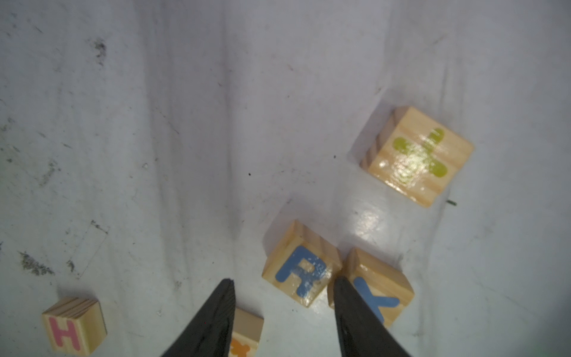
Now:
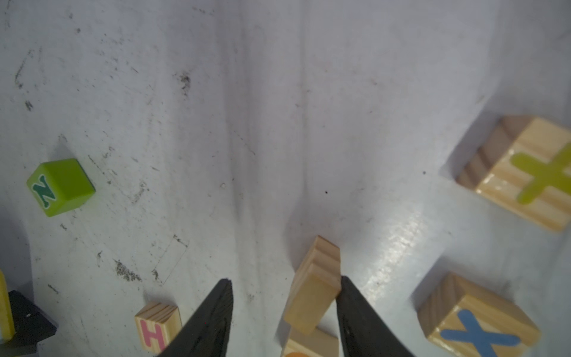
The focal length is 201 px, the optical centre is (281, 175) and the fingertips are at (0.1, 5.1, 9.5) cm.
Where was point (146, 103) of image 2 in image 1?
[53, 70]
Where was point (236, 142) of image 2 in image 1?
[158, 120]
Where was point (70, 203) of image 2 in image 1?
out of view
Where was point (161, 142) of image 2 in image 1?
[74, 116]
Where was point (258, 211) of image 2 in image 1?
[183, 193]
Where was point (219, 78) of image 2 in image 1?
[139, 48]
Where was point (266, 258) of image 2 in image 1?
[193, 243]
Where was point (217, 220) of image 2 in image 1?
[140, 204]
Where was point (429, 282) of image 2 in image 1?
[339, 257]
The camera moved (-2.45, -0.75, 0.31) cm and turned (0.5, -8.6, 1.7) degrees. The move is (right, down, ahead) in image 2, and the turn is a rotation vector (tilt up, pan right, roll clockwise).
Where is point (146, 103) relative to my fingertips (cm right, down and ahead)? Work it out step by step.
In image 1: (53, 70)
Lens distortion: small
Without the rotation = (53, 70) rotated by (-0.5, 8.6, -1.7) degrees = (111, 92)
Parallax in x = 111 - 146 = -35 px
Pixels from centre = 111 - 281 = -170 px
Depth = (focal length * move right - pixels from centre * move ahead) / parallax = (201 * (-2.45) - (-170) * 0.31) / (-35) = (-492.45 - (-52.7)) / (-35) = -439.75 / (-35) = 12.6 cm
Right of the camera: about -8.6 cm
Down from the camera: about -4.2 cm
Offset = (right, down, depth) - fingertips = (-8.6, -4.2, 12.6) - (0.1, 5.1, 9.5) = (-8.7, -9.3, 3.1) cm
Would the fingertips close on that exact spot? no
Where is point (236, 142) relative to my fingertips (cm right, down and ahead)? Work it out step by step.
In image 1: (158, 120)
Lens distortion: small
Without the rotation = (158, 120) rotated by (-0.5, 8.6, -1.7) degrees = (195, 129)
Parallax in x = 195 - 236 = -41 px
Pixels from centre = 195 - 281 = -86 px
Depth = (focal length * move right - pixels from centre * move ahead) / parallax = (201 * (-2.45) - (-86) * 0.31) / (-41) = (-492.45 - (-26.66)) / (-41) = -465.79 / (-41) = 11.4 cm
Right of the camera: about -2.6 cm
Down from the camera: about -1.7 cm
Offset = (right, down, depth) - fingertips = (-2.6, -1.7, 11.4) - (0.1, 5.1, 9.5) = (-2.7, -6.8, 1.9) cm
Would the fingertips close on that exact spot? no
